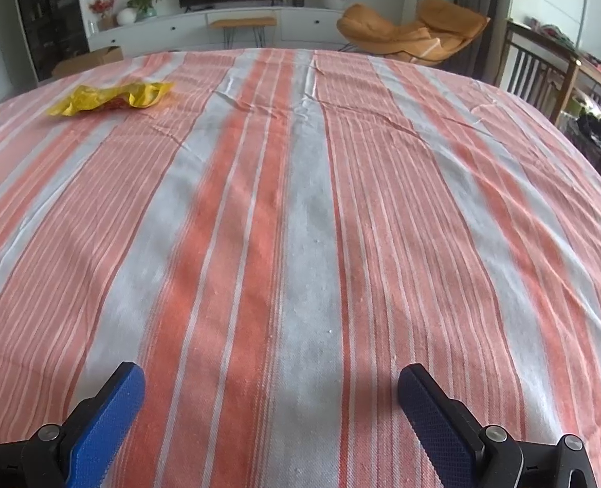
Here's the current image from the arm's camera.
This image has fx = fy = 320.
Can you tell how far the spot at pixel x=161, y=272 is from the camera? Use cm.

Somewhere near 13.8 cm.

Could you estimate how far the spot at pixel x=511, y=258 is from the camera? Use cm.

Around 15.9 cm.

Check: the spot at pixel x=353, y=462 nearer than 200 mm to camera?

yes

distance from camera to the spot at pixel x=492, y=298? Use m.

Close to 0.139 m.

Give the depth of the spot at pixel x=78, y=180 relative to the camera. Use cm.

19.1 cm.

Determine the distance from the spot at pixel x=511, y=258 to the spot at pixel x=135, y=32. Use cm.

It's about 309.7 cm.

